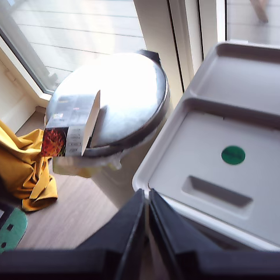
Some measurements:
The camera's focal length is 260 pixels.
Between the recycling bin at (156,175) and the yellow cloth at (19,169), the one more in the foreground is the recycling bin.
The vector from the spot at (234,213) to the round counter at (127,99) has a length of thirty-three centimetres.
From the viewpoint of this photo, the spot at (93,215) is one hundred twelve centimetres away.
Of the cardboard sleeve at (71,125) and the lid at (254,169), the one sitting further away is the cardboard sleeve.
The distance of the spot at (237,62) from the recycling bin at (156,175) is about thirty centimetres.
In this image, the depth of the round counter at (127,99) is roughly fifty-eight centimetres.
